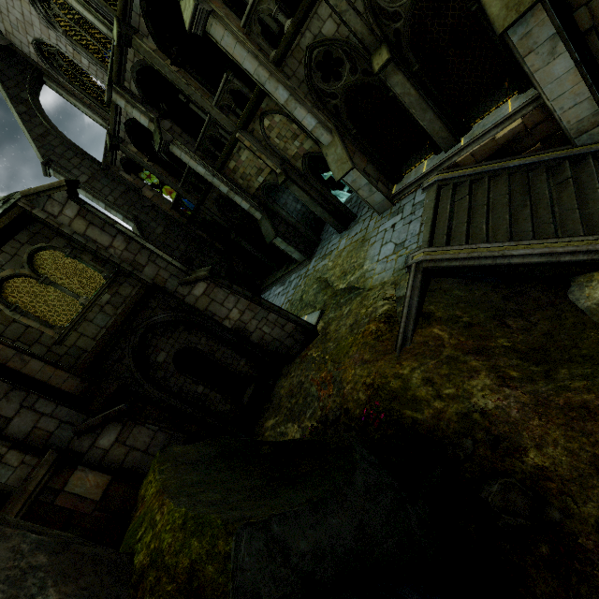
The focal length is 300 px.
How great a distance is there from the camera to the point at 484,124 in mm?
9617

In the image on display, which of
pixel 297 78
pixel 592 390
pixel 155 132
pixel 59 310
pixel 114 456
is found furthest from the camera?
pixel 59 310

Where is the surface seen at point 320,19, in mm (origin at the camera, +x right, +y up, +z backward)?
(639, 8511, -9094)

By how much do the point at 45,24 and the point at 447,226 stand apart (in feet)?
72.8

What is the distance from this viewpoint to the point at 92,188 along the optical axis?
17125 millimetres

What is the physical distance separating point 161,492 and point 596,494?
242 inches

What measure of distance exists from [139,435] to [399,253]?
883 cm

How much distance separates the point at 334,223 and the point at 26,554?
14376mm

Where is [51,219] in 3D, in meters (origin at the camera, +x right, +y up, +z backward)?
(-6.60, 2.13, -7.96)

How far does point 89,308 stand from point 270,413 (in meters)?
6.11

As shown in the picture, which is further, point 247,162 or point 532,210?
point 247,162

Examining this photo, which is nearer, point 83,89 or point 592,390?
point 592,390

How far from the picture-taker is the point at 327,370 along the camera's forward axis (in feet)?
28.5

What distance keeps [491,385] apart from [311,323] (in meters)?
6.24

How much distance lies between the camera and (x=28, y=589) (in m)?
2.67

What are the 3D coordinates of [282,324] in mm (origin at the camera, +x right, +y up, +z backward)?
(-587, -840, -10148)

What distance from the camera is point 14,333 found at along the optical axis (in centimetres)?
721

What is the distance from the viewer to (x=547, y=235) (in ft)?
24.5

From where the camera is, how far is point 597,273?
6.77m

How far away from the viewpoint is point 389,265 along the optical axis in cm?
996

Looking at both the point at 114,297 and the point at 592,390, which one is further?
the point at 114,297

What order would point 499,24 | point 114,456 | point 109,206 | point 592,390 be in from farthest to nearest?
point 109,206
point 499,24
point 114,456
point 592,390

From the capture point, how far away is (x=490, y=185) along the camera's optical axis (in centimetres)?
955
